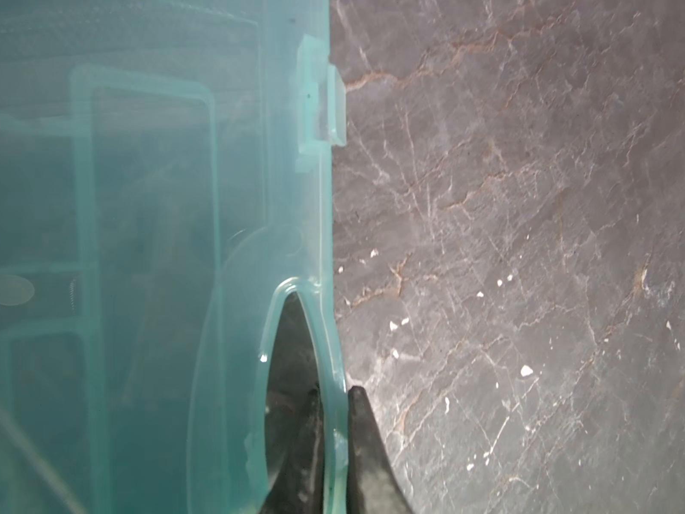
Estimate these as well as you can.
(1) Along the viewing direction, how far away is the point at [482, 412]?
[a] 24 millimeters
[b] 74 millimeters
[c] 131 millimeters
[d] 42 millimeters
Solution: [c] 131 millimeters
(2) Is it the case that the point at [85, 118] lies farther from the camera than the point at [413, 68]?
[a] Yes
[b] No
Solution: [b] No
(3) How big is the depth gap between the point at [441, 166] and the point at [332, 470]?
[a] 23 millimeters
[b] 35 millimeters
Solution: [b] 35 millimeters
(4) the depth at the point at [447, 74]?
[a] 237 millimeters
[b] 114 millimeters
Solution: [b] 114 millimeters
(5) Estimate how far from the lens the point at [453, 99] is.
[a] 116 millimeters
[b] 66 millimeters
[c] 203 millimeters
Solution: [a] 116 millimeters
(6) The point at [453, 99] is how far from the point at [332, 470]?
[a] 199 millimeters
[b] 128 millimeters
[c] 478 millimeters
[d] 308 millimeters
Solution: [b] 128 millimeters
